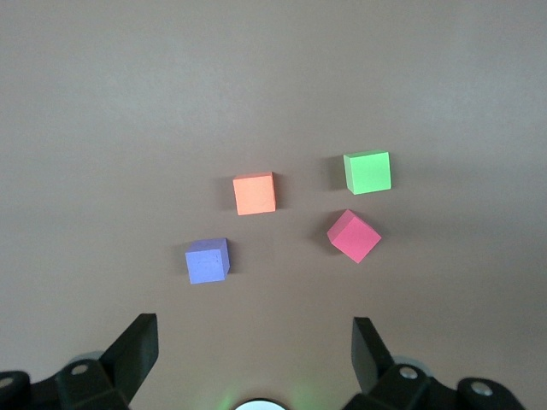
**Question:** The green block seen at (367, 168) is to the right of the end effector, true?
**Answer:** Yes

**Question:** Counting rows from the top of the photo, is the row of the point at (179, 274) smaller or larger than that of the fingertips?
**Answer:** Smaller

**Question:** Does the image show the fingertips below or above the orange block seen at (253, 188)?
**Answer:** Below

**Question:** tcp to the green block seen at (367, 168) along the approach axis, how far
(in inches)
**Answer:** 14.5in

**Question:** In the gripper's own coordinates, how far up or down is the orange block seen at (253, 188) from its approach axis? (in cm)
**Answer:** 6.2cm up

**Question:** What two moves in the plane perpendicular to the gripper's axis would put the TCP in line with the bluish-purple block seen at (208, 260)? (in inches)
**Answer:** 4.2in left, then 2.5in down

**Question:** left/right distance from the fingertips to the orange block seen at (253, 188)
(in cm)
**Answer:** 2.7cm left

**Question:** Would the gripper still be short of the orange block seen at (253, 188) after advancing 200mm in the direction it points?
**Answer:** Yes

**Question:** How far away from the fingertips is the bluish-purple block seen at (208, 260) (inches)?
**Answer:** 16.6in

